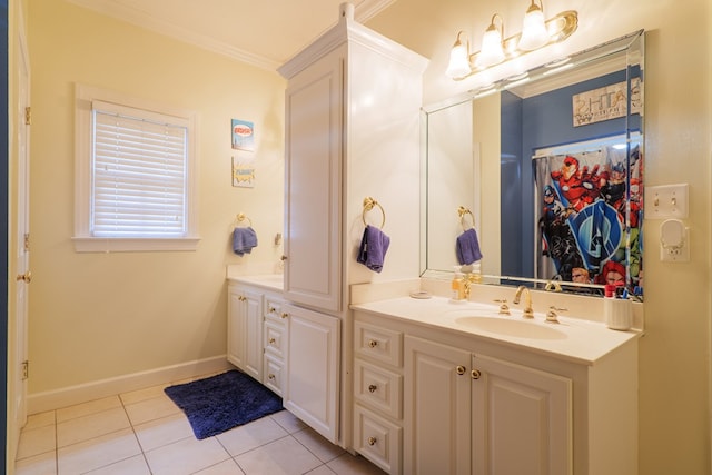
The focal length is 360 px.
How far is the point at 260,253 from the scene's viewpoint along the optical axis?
130 inches

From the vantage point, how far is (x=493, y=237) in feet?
6.36

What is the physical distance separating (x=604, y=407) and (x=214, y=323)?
9.18ft

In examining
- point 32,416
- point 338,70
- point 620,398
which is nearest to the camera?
point 620,398

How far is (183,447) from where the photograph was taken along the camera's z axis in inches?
78.3

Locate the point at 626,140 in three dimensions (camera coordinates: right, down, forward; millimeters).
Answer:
(1086, -388, 1433)

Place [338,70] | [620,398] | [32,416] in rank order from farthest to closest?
[32,416], [338,70], [620,398]

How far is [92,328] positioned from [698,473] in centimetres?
333

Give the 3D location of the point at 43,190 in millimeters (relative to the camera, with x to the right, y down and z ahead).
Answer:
(-2031, -304, 2324)

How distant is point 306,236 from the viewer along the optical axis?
2.07 metres

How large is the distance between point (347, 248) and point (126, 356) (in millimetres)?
2043

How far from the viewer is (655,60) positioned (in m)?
1.37

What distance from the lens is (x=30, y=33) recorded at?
2283 millimetres

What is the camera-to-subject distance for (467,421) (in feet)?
4.41

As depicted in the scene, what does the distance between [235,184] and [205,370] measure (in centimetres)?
161

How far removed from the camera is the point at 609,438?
1.19m

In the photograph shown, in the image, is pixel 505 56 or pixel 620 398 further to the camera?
pixel 505 56

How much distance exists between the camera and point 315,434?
213 centimetres

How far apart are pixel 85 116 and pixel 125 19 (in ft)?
2.62

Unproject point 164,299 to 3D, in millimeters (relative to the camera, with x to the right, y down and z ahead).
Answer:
(-1513, 491, 2816)

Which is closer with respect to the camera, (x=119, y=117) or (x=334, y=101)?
(x=334, y=101)

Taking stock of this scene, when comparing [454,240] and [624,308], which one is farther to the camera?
[454,240]

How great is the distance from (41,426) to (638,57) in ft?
12.0
